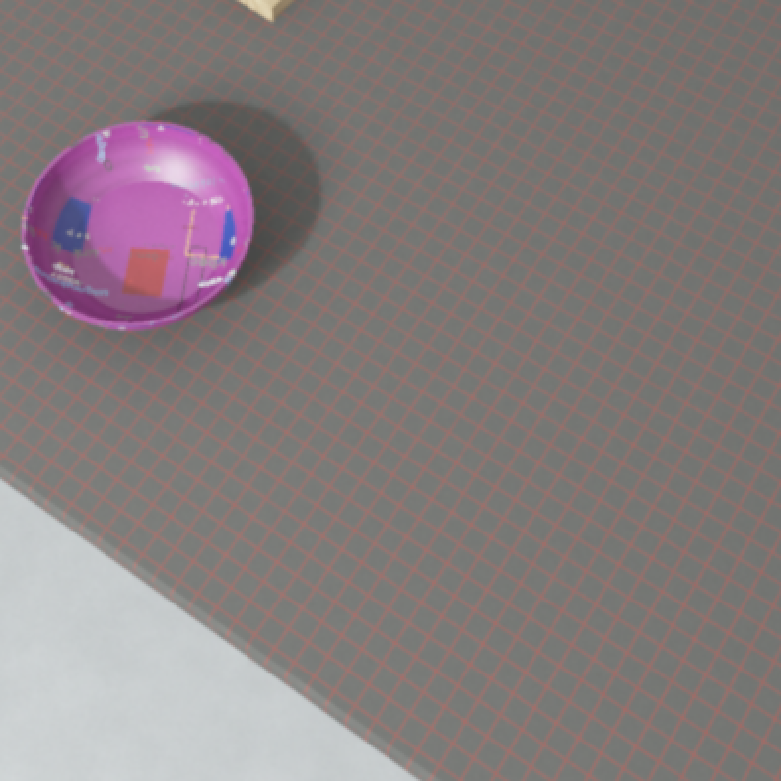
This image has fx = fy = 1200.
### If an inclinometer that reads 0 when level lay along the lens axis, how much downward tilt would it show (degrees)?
69 degrees

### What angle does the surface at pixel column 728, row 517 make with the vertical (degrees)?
90 degrees

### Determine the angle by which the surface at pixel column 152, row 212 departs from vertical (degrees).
90 degrees

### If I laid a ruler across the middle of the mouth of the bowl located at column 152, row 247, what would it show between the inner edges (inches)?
3 inches

